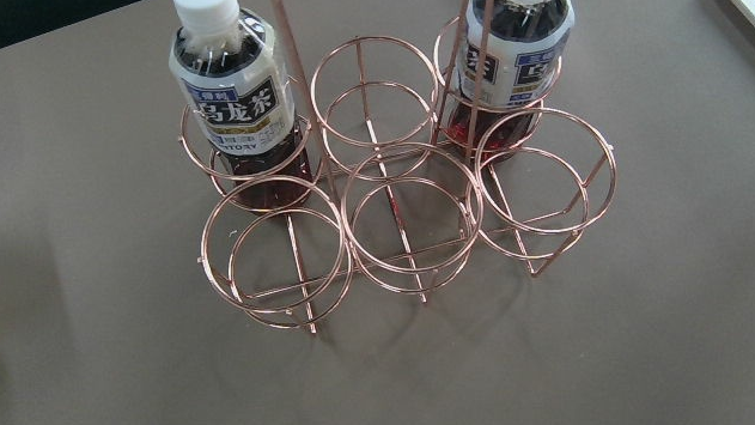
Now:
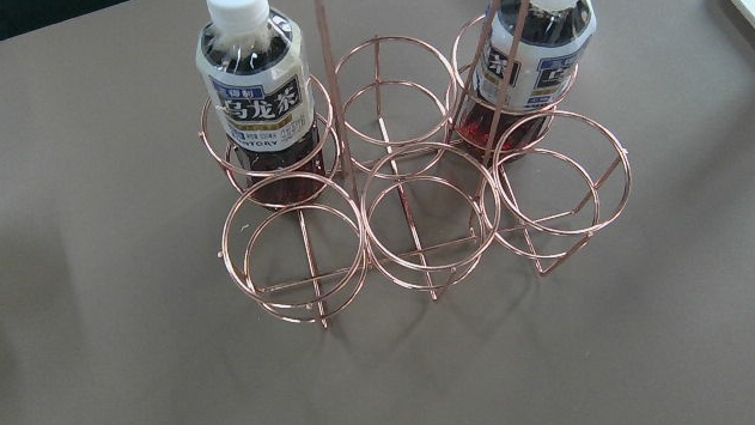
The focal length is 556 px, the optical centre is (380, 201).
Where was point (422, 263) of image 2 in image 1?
[410, 266]
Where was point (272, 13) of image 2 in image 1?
[244, 14]
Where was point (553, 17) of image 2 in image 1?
[528, 11]
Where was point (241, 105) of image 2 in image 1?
[216, 108]
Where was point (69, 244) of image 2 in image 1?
[58, 253]
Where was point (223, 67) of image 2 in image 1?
[194, 70]
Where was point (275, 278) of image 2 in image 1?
[264, 284]
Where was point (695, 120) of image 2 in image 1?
[689, 115]
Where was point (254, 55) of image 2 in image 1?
[225, 57]
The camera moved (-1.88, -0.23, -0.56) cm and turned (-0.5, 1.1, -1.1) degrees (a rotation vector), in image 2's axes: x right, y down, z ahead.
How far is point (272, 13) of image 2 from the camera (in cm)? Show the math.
Same point in image 1: (244, 14)
Lens distortion: small
Corrected for the turn = (244, 14) rotated by (0.5, -1.1, 1.1) degrees = (236, 5)
Disparity in x = 236 - 272 = -36 px
Pixels from centre = 236 - 380 = -144 px
Depth = (focal length * move right - pixels from centre * move ahead) / disparity = (556 * (-1.88) - (-144) * (-0.56)) / (-36) = (-1045.28 - 80.64) / (-36) = -1125.92 / (-36) = 31.3 cm
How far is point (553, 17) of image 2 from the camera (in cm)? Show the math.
Same point in image 1: (528, 11)
Lens distortion: small
Corrected for the turn = (528, 11) rotated by (0.5, -1.1, 1.1) degrees = (521, 9)
Disparity in x = 521 - 553 = -32 px
Pixels from centre = 521 - 380 = 141 px
Depth = (focal length * move right - pixels from centre * move ahead) / disparity = (556 * (-1.88) - 141 * (-0.56)) / (-32) = (-1045.28 - (-78.96)) / (-32) = -966.32 / (-32) = 30.2 cm
